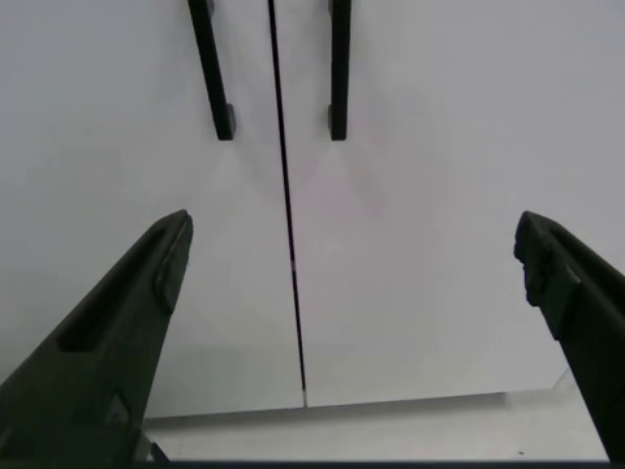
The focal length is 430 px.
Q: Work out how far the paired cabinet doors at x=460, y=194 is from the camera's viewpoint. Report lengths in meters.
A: 0.36 meters.
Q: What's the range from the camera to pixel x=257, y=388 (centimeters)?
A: 59 centimeters.
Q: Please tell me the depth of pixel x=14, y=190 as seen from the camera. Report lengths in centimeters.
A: 34 centimeters.
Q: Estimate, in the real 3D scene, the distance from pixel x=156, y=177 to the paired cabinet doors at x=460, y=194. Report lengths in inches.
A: 10 inches.
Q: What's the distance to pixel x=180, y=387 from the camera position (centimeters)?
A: 58 centimeters.
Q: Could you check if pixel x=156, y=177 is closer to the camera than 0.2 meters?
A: Nope.
